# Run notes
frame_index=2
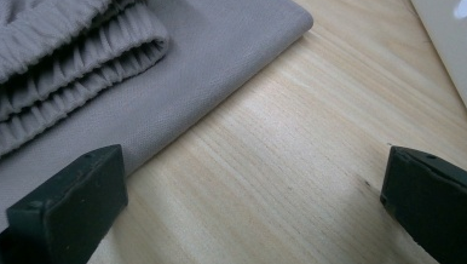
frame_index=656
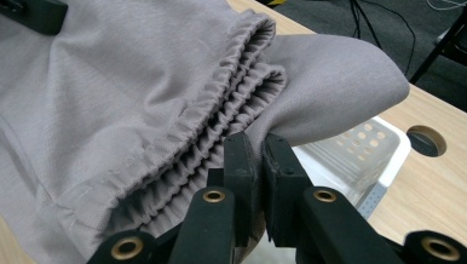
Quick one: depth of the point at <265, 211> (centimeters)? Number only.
8.7
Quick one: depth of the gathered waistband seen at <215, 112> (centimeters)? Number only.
12.8
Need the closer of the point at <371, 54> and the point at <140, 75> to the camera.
point at <371, 54>
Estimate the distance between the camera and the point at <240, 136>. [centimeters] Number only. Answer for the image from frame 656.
10.3
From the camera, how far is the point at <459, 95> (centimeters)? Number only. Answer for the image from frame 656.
120.6
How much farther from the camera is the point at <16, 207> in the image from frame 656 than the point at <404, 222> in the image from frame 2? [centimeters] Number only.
8.5
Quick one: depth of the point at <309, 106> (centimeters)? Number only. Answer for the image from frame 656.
10.8
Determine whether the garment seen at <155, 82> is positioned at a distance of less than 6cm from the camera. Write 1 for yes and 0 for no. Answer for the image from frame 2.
0
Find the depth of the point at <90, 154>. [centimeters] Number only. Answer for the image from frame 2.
7.4
